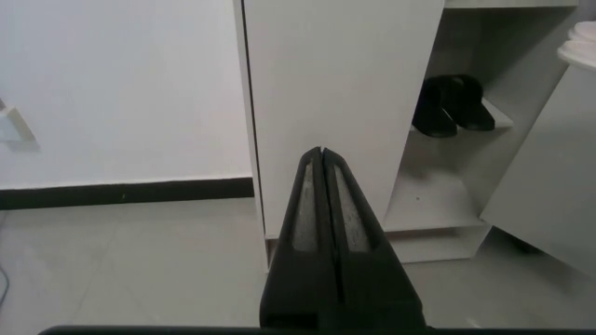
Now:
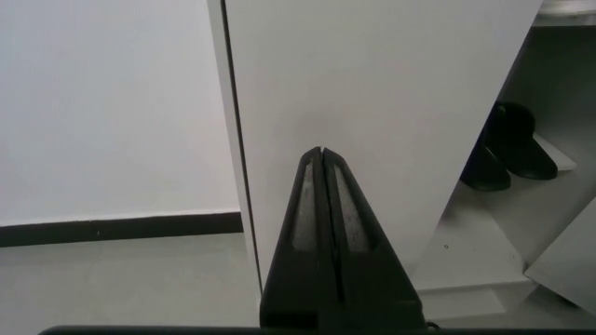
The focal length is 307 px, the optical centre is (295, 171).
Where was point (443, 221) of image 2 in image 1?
[416, 179]
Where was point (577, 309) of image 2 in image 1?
[528, 253]
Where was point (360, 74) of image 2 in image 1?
[334, 37]
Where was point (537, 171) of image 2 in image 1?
[479, 124]
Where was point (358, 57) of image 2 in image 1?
[332, 24]
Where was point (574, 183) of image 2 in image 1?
[511, 136]
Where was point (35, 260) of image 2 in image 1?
[70, 218]
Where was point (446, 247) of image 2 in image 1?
[417, 198]
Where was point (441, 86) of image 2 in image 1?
[390, 46]
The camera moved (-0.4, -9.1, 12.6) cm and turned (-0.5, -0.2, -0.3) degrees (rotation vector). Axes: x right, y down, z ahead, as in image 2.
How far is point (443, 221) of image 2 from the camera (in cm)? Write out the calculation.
Match in image 1: (416, 179)
Lens distortion: small
Corrected for the turn = (416, 179) rotated by (0.5, 0.2, 0.3) degrees = (417, 177)
Parallax in y = 177 − 221 = -44 px
Pixels from centre = 177 − 171 = 6 px
Depth = (focal length × move down − pixels from centre × move ahead) / parallax = (307 × (-9.1) − 6 × 12.6) / (-44) = (-2793.7 − 75.6) / (-44) = -2869.3 / (-44) = 65.2 cm
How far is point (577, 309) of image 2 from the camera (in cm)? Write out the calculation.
Match in image 1: (528, 253)
Lens distortion: small
Corrected for the turn = (528, 253) rotated by (0.5, 0.2, 0.3) degrees = (529, 252)
Parallax in y = 252 − 309 = -57 px
Pixels from centre = 252 − 171 = 81 px
Depth = (focal length × move down − pixels from centre × move ahead) / parallax = (307 × (-9.1) − 81 × 12.6) / (-57) = (-2793.7 − 1020.6) / (-57) = -3814.3 / (-57) = 66.9 cm
